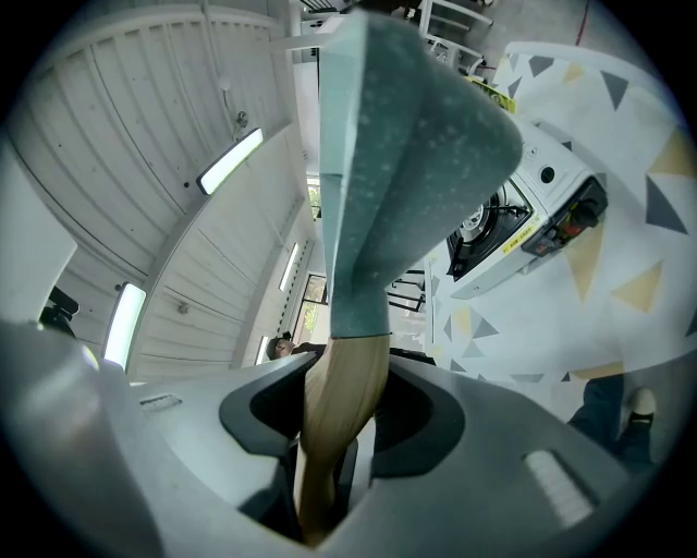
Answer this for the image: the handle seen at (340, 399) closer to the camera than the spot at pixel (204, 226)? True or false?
True.

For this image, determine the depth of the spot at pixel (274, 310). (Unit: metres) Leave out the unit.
4.161

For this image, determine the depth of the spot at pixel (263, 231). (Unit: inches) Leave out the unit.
114.6

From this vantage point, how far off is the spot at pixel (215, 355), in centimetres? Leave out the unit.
197.3

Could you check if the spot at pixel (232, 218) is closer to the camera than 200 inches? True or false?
True.

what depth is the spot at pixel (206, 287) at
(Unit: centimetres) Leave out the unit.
175.7

